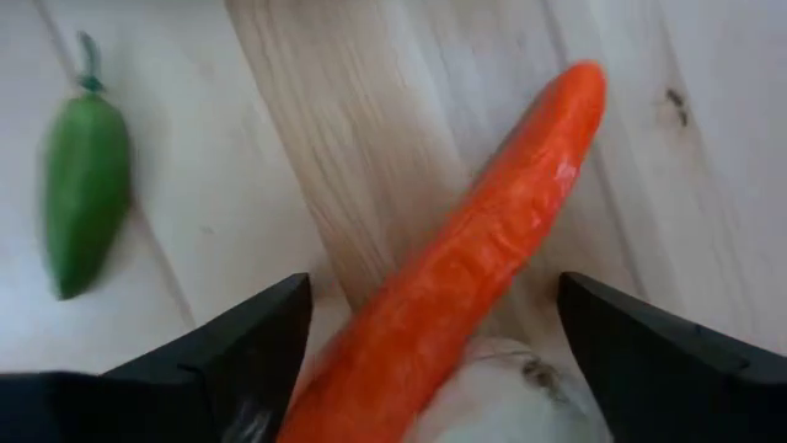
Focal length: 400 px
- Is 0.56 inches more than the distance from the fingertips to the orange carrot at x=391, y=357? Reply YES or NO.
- NO
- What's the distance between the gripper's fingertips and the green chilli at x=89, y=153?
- 9.6 centimeters
